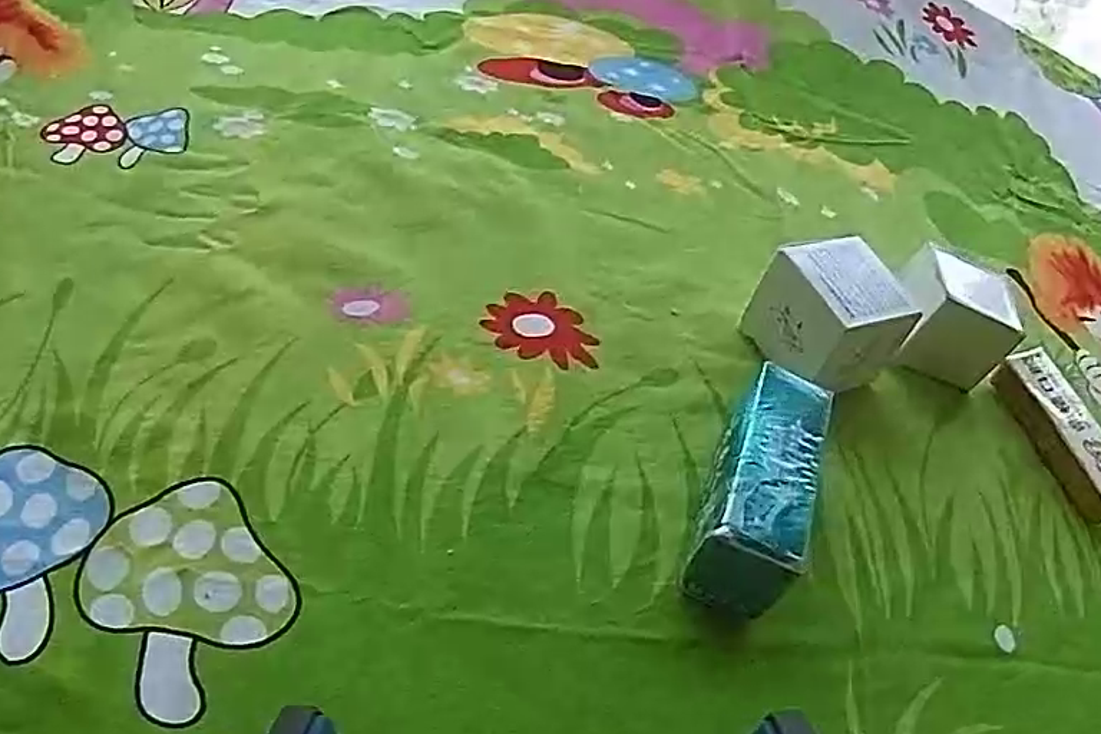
Operator: In an upside-down mirrored copy of this picture, flipped only top to bottom, which half holds the silver cube at (x=961, y=318): right or left?
Robot: Right.
Operator: To find the teal box at (x=759, y=492) in a copy of this photo rotated 180 degrees, should you look on the left or right?
Robot: Left.
Operator: With pixel x increasing to the right, is the white printed cube at (x=829, y=306)'s x-coordinate minus the image centre's x positive or negative?
Robot: Positive.
